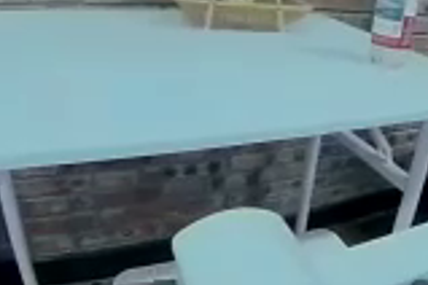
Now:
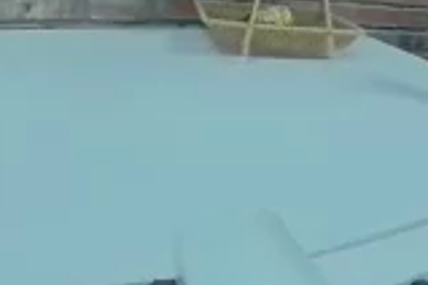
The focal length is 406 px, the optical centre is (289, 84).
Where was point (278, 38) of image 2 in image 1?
[235, 13]
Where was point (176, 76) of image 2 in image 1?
[148, 41]
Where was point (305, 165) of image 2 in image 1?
[230, 93]
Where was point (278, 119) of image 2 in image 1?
[220, 67]
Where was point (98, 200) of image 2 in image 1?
[76, 105]
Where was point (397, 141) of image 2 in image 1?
[311, 83]
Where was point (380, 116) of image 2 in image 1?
[306, 69]
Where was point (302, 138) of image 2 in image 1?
[235, 79]
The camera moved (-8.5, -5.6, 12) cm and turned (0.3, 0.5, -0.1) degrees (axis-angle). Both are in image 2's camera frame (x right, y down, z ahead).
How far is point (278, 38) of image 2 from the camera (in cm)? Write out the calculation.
Match in image 1: (235, 13)
Lens distortion: small
Without the rotation = (235, 13) rotated by (-0.3, -0.5, 0.1) degrees = (232, 15)
Shift in x = 232 - 278 = -46 px
Pixels from centre = 232 - 289 = -57 px
Depth = (focal length × move right - pixels from centre × move ahead) / shift = (406 × (-8.5) - (-57) × 12) / (-46) = (-3451 - (-684)) / (-46) = -2767 / (-46) = 60.2 cm
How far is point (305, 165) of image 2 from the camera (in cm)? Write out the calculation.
Match in image 1: (230, 93)
Lens distortion: small
Without the rotation = (230, 93) rotated by (-0.3, -0.5, 0.1) degrees = (226, 95)
Shift in x = 226 - 305 = -79 px
Pixels from centre = 226 - 289 = -63 px
Depth = (focal length × move right - pixels from centre × move ahead) / shift = (406 × (-8.5) - (-63) × 12) / (-79) = (-3451 - (-756)) / (-79) = -2695 / (-79) = 34.1 cm
